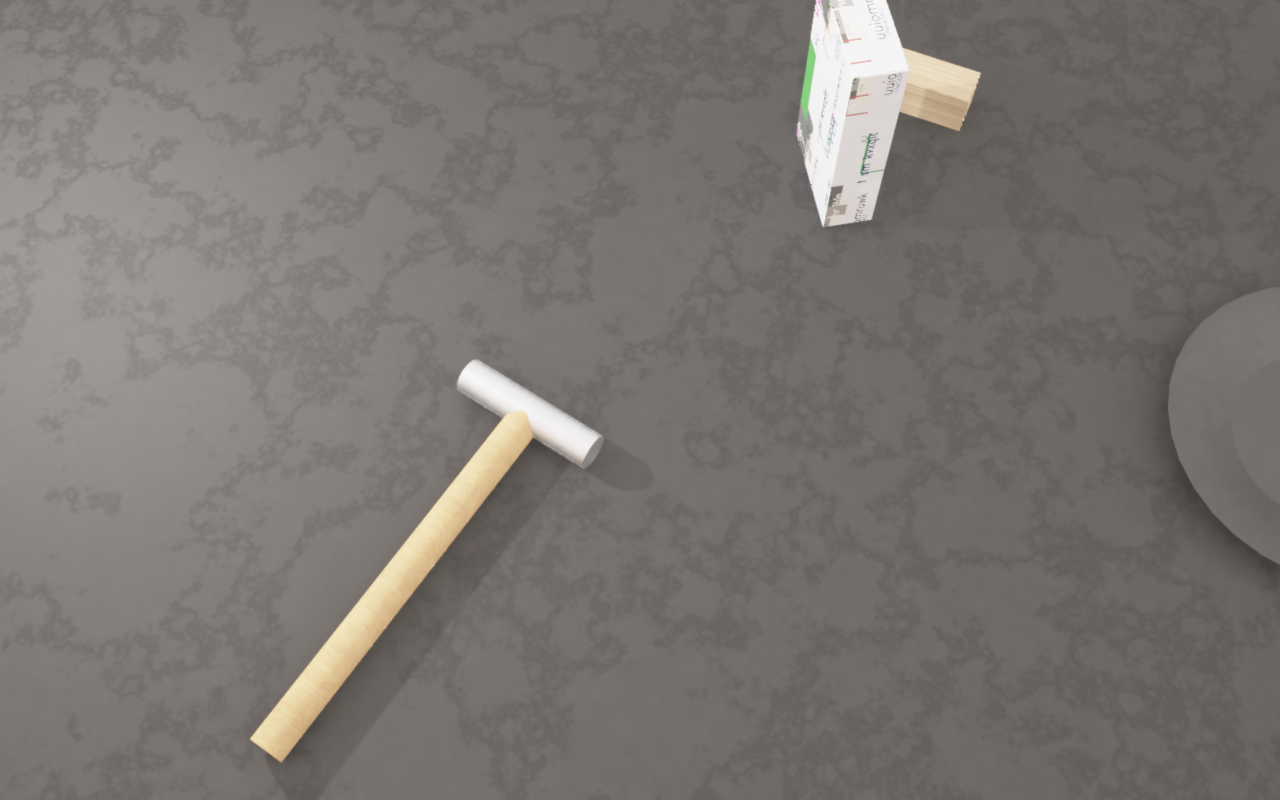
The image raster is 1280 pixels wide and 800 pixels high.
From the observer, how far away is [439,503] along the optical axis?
2.962 feet

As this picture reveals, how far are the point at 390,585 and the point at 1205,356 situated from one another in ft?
1.965

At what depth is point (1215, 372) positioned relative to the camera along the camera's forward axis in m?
0.952

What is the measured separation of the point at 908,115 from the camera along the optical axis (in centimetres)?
107.1

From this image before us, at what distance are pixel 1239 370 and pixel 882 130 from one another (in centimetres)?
31.5

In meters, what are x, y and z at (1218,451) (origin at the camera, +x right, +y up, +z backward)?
(0.406, -0.036, -0.927)

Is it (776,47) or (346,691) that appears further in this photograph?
(776,47)

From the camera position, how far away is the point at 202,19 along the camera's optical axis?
3.690 feet

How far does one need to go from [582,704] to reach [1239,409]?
512 mm

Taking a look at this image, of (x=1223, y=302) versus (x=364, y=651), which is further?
(x=1223, y=302)

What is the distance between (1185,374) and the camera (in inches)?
37.18

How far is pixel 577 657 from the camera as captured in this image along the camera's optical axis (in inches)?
34.56

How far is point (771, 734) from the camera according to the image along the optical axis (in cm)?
85.4

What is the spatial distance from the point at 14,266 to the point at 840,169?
63.4cm

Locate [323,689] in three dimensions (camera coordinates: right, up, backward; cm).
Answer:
(-20.3, -18.6, -84.8)

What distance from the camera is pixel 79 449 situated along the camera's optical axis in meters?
0.949

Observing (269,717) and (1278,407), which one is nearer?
(269,717)
